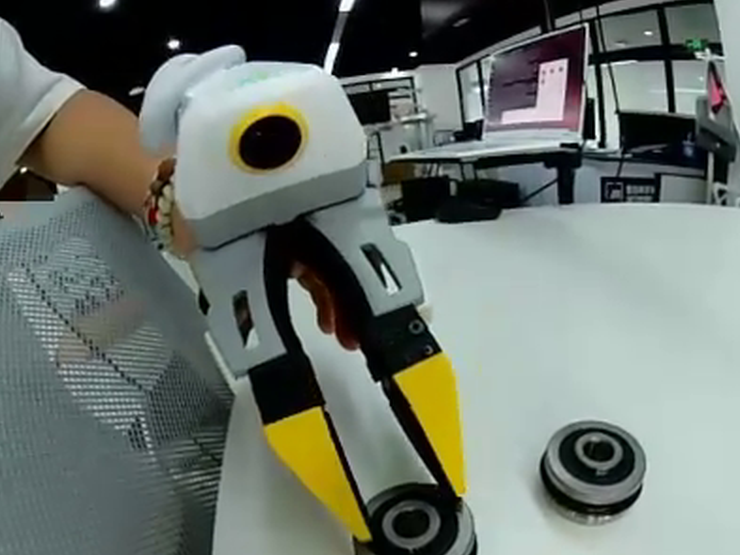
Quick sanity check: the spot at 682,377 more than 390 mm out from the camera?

no

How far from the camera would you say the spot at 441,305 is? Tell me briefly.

309 mm, roughly.

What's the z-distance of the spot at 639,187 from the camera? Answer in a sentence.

I'd estimate 1687 mm.

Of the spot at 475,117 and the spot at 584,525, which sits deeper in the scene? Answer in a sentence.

The spot at 475,117 sits farther back.

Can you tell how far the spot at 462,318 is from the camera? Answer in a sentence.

That's 283 mm.

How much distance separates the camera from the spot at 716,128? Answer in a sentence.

The camera is 1421 mm from the spot at 716,128.

